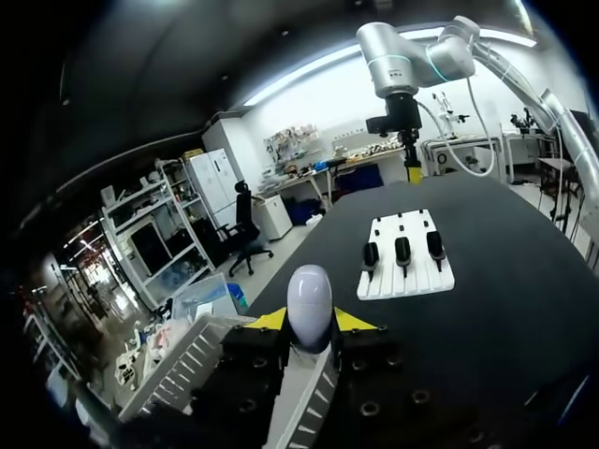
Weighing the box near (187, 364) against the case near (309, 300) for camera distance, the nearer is the case.
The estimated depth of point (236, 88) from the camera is 2.8 m.
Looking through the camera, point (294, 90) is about 2.9 m away.
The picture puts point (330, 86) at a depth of 2.6 m.
